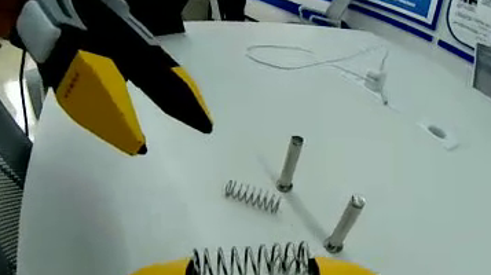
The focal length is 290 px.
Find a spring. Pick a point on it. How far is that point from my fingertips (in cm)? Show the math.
Where the fingertips would meet: at (262, 256), depth ≈ 12.5 cm
Spring: at (256, 197), depth ≈ 25.8 cm
Forward = object depth - fingertip depth = 25.8 - 12.5 = 13.3 cm
Right of the fingertips ≈ -0.2 cm
Down from the fingertips ≈ 0.5 cm
Straight-line distance = √(forward² + right² + down²) = √(13.3² + (-0.2)² + 0.5²) = 13.3 cm
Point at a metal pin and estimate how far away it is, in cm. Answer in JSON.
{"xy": [354, 206], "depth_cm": 19.5}
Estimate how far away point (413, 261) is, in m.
0.214
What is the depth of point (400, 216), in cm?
26.4
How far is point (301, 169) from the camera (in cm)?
31.1
